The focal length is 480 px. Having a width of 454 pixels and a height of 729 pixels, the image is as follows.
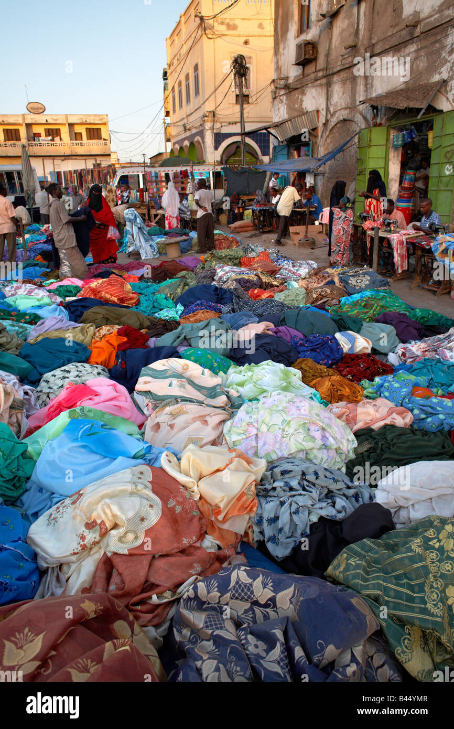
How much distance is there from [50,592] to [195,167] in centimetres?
1868

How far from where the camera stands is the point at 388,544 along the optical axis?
2205 mm

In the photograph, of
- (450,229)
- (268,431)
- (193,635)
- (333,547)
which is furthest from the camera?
(450,229)

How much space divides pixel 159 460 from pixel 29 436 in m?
1.05

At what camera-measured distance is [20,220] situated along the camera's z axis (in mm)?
11688

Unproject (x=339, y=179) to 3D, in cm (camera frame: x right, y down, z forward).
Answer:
(339, -559, 1459)

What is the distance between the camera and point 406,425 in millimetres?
3660

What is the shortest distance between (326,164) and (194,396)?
43.9ft

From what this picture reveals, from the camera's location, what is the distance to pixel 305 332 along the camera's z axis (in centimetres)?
537

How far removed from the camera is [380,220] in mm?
8688

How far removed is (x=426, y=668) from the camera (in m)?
1.78

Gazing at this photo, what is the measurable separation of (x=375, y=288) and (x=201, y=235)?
6311 mm

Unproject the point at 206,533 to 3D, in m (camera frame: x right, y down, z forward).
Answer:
(-0.10, 0.87, 2.49)

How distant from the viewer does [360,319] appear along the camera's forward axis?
582 cm

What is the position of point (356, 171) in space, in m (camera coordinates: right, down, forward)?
(3.53, -5.27, 13.22)

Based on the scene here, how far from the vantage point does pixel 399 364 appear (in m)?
4.93

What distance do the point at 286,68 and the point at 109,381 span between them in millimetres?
16599

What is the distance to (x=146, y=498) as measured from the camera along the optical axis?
2328 millimetres

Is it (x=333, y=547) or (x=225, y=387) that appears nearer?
(x=333, y=547)

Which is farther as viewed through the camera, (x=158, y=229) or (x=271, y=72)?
(x=271, y=72)

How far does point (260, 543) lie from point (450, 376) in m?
2.59

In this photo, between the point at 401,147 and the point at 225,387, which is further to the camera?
the point at 401,147

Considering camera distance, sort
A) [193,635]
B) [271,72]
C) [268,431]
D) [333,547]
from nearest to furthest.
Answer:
1. [193,635]
2. [333,547]
3. [268,431]
4. [271,72]
